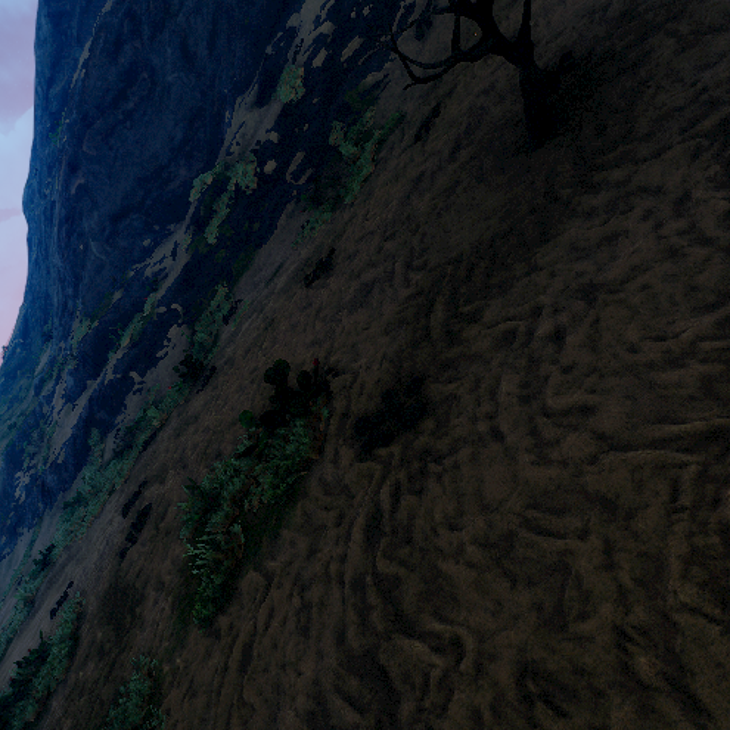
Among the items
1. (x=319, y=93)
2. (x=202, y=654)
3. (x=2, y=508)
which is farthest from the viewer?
(x=2, y=508)

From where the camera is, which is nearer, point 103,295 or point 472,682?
point 472,682

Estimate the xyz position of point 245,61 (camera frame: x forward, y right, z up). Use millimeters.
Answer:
(16787, -4288, 10872)

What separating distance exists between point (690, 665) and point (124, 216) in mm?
23298

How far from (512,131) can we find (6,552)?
1151 inches

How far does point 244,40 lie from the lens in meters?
16.8

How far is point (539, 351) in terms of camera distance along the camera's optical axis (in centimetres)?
279

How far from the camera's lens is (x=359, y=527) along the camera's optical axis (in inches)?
125

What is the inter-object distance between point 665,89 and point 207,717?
545 centimetres

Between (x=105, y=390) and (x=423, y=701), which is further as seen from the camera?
(x=105, y=390)

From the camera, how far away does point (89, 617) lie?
7287 mm

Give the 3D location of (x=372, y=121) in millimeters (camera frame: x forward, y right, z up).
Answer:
(10630, 155, 5480)

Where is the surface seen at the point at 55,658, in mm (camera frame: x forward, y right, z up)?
(7115, -4754, -4495)

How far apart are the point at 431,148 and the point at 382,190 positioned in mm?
1107

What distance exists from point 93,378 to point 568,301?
21007 mm

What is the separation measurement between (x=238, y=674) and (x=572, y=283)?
3.52 meters

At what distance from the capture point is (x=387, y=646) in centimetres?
245

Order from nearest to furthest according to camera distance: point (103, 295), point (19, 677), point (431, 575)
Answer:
point (431, 575) < point (19, 677) < point (103, 295)

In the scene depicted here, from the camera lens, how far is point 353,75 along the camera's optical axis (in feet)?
37.9

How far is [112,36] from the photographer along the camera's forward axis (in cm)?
2007

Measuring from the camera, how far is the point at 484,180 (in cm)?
480

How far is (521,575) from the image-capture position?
2.13 meters

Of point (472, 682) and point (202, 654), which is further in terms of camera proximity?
point (202, 654)
